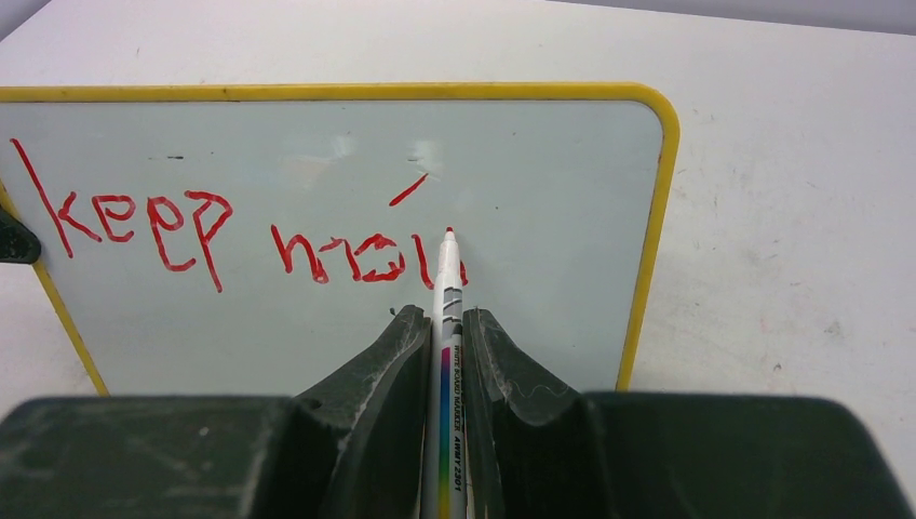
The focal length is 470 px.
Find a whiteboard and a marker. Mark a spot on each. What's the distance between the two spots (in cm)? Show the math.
Whiteboard: pixel (230, 177), depth ~ 19.8 cm
Marker: pixel (440, 442), depth ~ 11.1 cm
Gap in the image plane ~ 12.0 cm
Depth gap = 19.8 - 11.1 = 8.7 cm
Total distance = sqrt(gap in the image plane**2 + depth gap**2) = sqrt(12.0**2 + 8.7**2) = 14.8 cm
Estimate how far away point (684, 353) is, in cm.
32.5
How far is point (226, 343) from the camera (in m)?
0.244
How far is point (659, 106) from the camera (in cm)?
16.9
